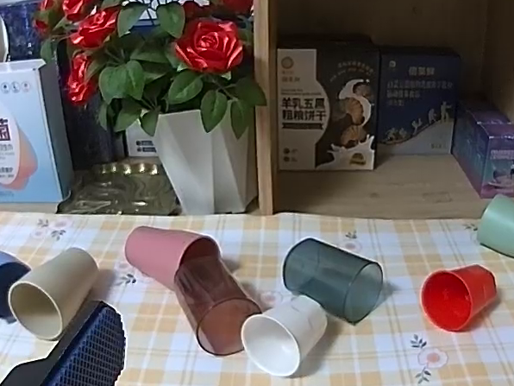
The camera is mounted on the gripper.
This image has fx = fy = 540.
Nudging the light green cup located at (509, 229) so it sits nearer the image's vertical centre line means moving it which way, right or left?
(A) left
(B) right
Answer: (A) left
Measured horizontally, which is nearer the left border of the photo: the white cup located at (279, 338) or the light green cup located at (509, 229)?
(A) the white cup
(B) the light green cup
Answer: (A) the white cup
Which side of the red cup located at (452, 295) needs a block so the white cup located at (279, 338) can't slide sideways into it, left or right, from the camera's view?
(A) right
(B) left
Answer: (B) left
